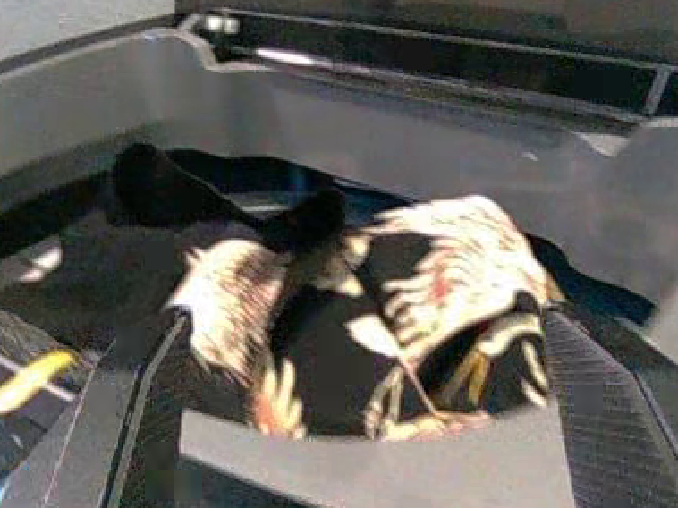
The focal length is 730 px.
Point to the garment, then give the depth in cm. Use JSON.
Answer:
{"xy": [414, 287], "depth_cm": 34.9}

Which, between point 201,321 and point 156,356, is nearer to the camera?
point 156,356

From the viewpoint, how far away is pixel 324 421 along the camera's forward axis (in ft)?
0.998

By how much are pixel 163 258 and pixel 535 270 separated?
7.10 inches

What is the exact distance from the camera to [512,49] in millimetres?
388

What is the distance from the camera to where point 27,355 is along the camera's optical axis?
197mm

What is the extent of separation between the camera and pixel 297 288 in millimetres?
363

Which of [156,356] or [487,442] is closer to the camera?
[156,356]

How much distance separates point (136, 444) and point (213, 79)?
18.06 inches

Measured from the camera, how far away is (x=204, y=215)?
0.380m

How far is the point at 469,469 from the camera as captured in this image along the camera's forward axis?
0.161 meters

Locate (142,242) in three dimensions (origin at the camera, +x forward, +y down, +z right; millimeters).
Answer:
(355, -6, -98)

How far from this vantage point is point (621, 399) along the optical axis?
0.289ft

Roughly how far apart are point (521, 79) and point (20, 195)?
31.9cm

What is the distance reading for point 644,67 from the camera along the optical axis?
1.153 feet

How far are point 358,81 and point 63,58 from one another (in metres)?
0.205

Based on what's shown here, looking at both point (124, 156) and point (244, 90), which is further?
point (244, 90)

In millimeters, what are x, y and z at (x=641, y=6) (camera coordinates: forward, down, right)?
(366, -123, 149)
